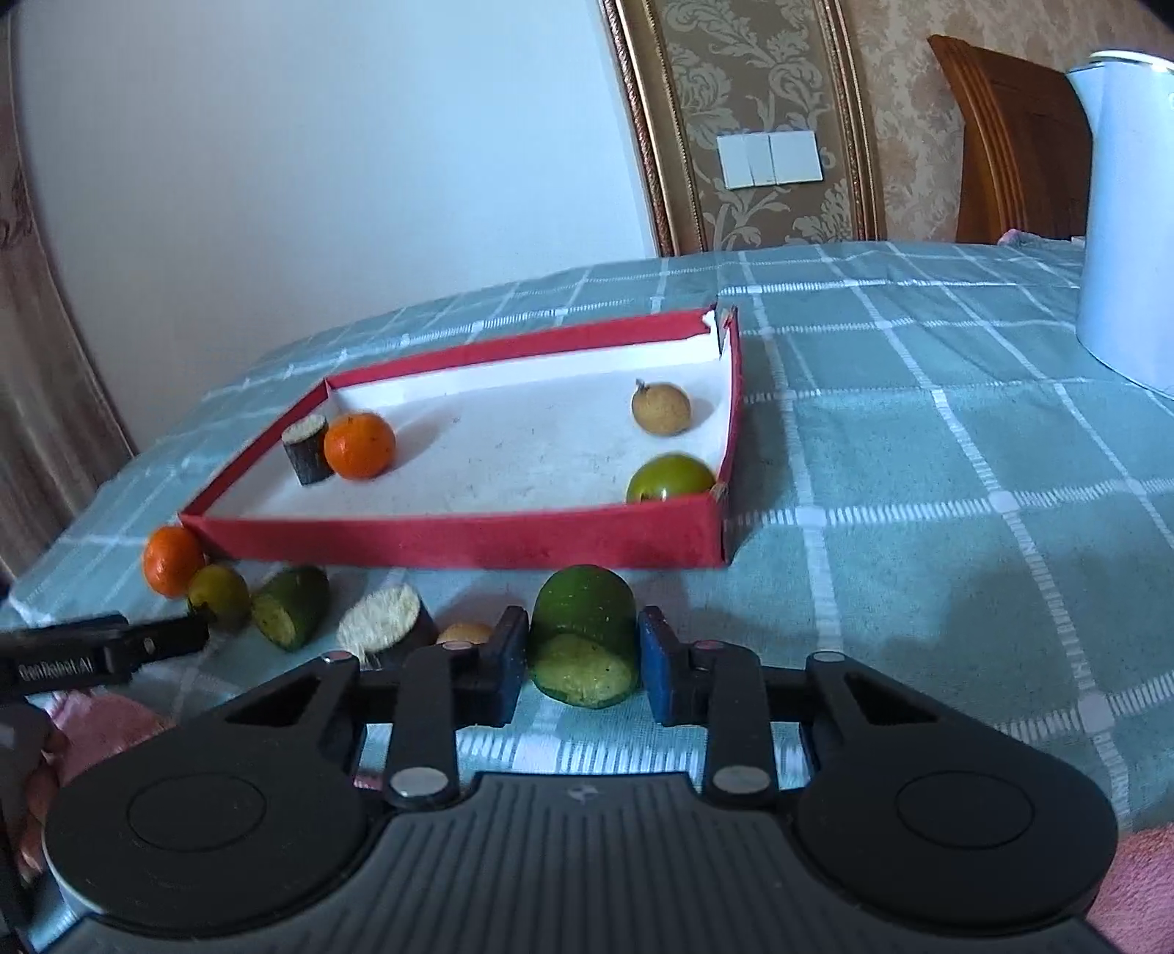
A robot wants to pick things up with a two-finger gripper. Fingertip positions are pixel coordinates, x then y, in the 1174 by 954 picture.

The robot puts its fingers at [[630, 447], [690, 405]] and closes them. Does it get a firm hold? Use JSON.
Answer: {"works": true}

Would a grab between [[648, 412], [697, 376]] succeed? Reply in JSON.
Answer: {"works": false, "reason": "finger_hits_object"}

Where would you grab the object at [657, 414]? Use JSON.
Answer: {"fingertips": [[616, 430], [714, 425]]}

